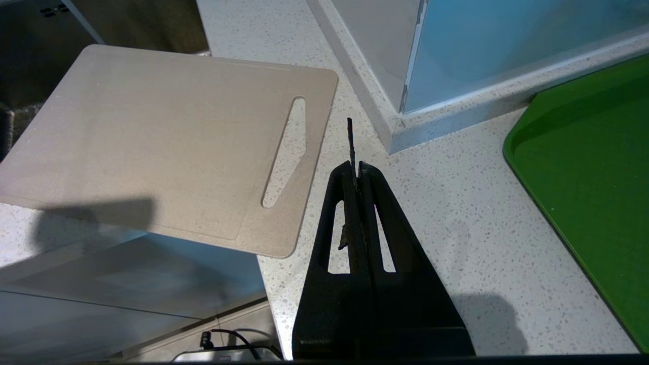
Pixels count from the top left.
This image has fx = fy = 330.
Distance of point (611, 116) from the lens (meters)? 0.364
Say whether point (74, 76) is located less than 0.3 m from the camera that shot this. No.
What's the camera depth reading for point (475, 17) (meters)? 0.237
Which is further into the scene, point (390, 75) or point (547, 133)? point (547, 133)
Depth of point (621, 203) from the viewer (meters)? 0.323
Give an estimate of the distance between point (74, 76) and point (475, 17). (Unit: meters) 0.501
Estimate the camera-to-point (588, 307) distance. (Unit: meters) 0.290
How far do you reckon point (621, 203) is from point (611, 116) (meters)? 0.109
